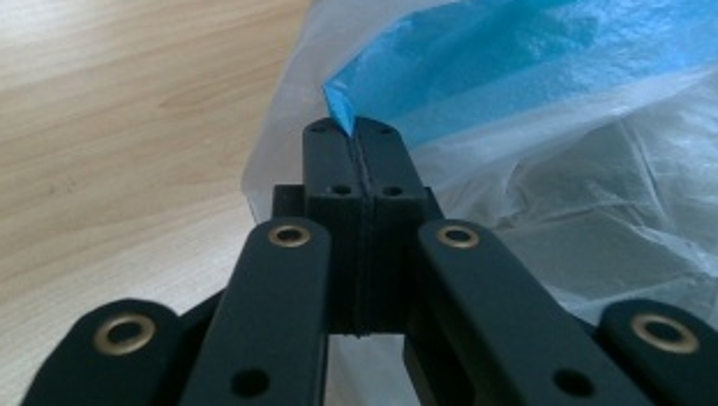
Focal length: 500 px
Input: Does the point at (356, 111) appear deeper in the image than the point at (539, 393)? Write 1 for yes and 0 for no.
Output: 1
Input: Of the two, the point at (296, 91) and the point at (8, 19), which is closest to the camera?
Output: the point at (296, 91)
Input: depth check: the point at (444, 324) beyond the point at (12, 271)? Write 1 for yes and 0 for no.
Output: 0
Input: Distance, the point at (12, 271) to the point at (8, 19)?
Output: around 17.7 centimetres
Input: Estimate depth: the point at (532, 296).
Output: around 6.7 centimetres
Input: Find the distance between the point at (296, 91) and the point at (532, 296).
Output: around 10.8 centimetres
